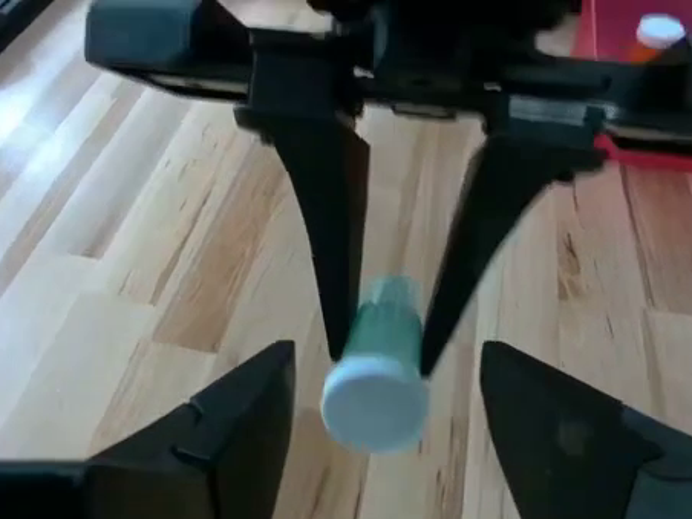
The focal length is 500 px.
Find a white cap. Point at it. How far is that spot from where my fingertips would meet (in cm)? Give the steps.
Where the fingertips would meet: at (398, 366), depth ≈ 11.0 cm
White cap: at (660, 28), depth ≈ 31.8 cm
Ahead = object depth - fingertip depth = 31.8 - 11.0 = 20.8 cm
Right of the fingertips ≈ 19.0 cm
Down from the fingertips ≈ -18.2 cm
Distance = sqrt(ahead^2 + right^2 + down^2) = sqrt(20.8^2 + 19.0^2 + (-18.2)^2) = 33.5 cm
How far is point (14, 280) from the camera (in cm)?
29.2
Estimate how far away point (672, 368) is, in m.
0.258
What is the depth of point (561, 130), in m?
0.129
